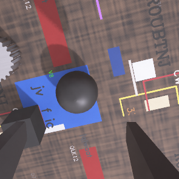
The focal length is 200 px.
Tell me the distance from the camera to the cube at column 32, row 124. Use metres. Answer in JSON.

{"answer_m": 0.196}

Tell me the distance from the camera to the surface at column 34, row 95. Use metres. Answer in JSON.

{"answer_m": 0.217}

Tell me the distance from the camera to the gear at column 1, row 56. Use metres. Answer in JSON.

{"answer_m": 0.178}

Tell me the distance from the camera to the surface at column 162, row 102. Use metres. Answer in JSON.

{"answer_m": 0.219}

